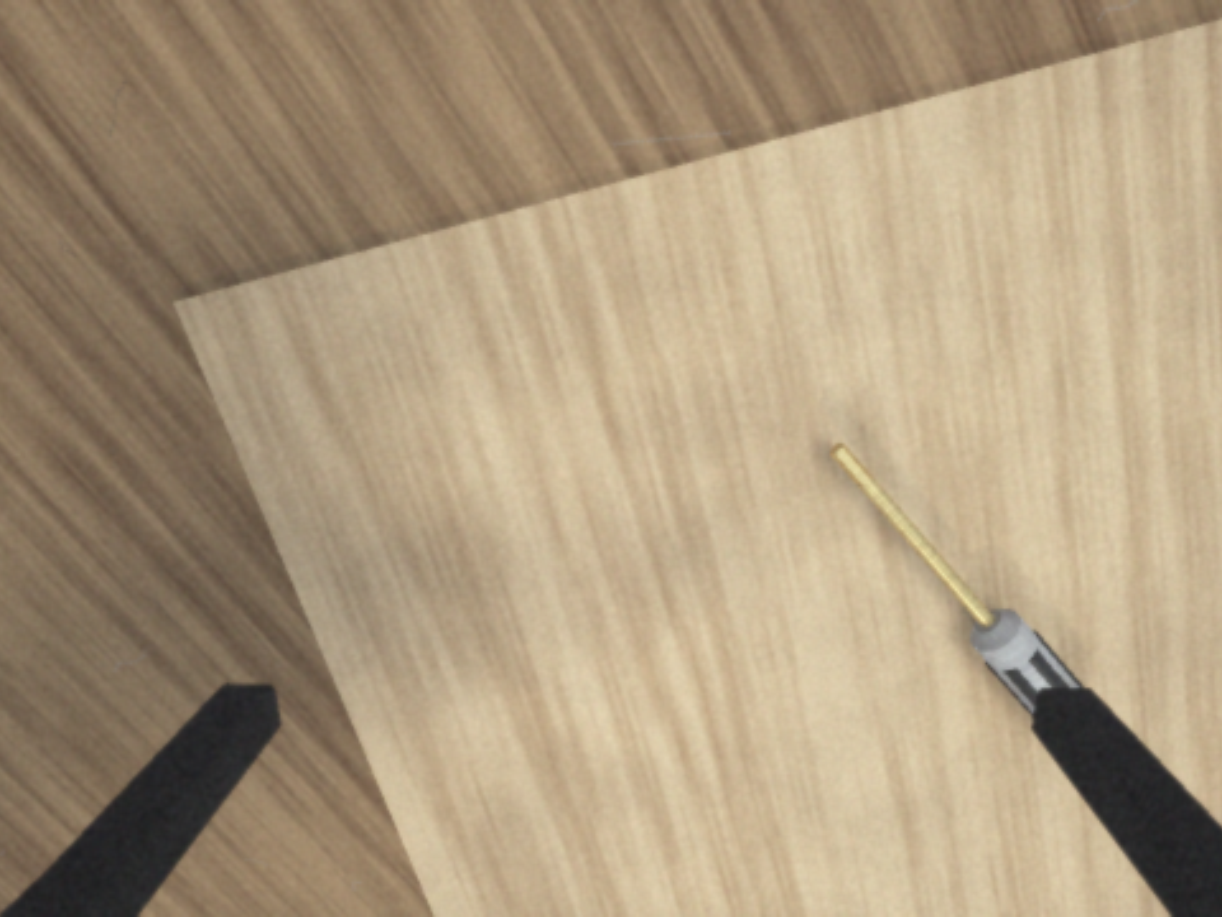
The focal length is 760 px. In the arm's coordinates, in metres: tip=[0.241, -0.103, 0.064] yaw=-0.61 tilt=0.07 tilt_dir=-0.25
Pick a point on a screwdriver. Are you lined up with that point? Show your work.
Screwdriver: pixel (991, 630)
Going straight down, the gripper lands at: (631, 511)
Gap right in the picture ≈ 0.082 m
Gap up in the picture ≈ -0.027 m
Picture right, in the arm's axes = (cos(yaw), sin(yaw)) = (cos(-0.61), sin(-0.61)) = (0.820, -0.573)
Picture up, in the arm's axes = (-sin(yaw), cos(yaw)) = (0.573, 0.820)
Move = gap right * picture right + gap up * picture up = 0.082 * (0.820, -0.573) + (-0.027) * (0.573, 0.820) = (0.052, -0.069) m
Target = tip + move = (0.241, -0.103) + (0.052, -0.069) = (0.293, -0.172) m
Length of the move = sqrt(0.052^2 + (-0.069)^2) = 0.086 m
Lined up (within 0.02 m)? 0.086 >= 0.02, so no
